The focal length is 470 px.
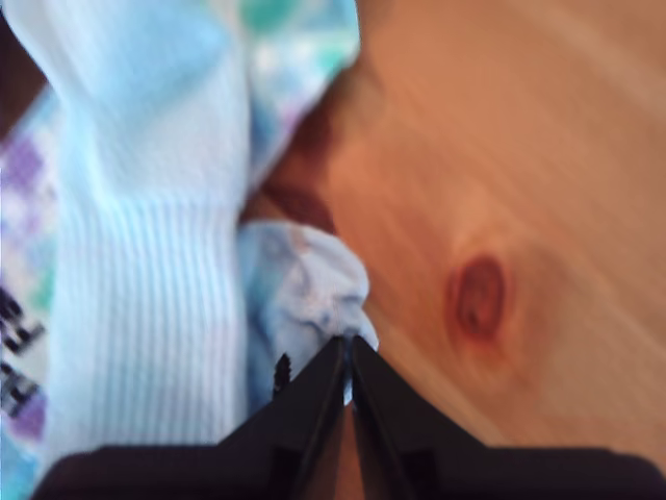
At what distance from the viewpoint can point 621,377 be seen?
0.126m

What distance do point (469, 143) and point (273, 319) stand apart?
76mm

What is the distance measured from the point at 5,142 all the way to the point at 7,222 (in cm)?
3.0

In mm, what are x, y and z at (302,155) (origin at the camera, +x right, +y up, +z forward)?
(-12, 30, 145)

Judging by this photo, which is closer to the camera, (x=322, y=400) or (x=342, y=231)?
(x=322, y=400)

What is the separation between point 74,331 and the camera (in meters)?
0.129

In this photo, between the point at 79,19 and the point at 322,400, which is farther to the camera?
the point at 79,19

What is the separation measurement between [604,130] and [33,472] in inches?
7.47

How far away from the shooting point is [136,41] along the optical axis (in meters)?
0.133

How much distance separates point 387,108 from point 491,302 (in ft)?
0.213

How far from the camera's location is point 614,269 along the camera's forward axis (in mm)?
129

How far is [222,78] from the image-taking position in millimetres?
133

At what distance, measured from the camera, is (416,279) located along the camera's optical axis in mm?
136

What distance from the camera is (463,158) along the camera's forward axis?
0.138 meters

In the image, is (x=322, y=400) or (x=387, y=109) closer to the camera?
(x=322, y=400)

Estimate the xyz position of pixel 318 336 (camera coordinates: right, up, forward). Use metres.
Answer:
(-0.006, -0.022, 0.124)

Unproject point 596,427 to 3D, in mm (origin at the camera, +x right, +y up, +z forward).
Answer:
(68, -46, 125)

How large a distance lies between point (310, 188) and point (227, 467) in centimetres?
9.9

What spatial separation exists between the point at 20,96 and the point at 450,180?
0.145 metres

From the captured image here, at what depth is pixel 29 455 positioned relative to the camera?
13.6 cm

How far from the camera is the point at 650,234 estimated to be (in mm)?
129
